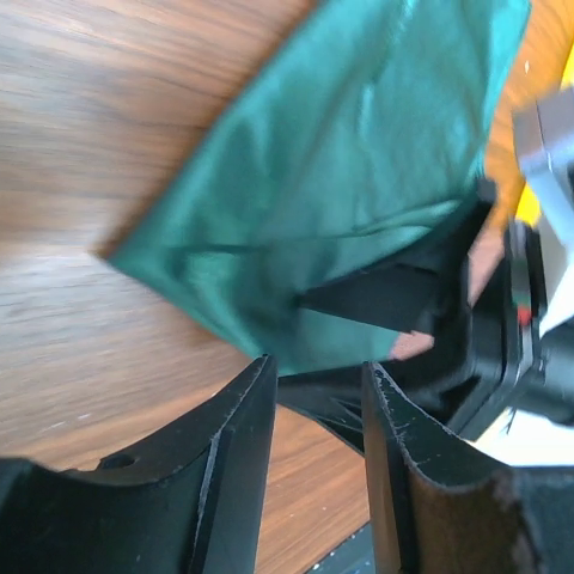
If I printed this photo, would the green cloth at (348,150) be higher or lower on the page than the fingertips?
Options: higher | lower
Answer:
higher
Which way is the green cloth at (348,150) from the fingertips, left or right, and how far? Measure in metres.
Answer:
right: 0.012 m
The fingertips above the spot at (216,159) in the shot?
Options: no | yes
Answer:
no
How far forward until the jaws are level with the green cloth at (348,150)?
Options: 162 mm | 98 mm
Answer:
162 mm
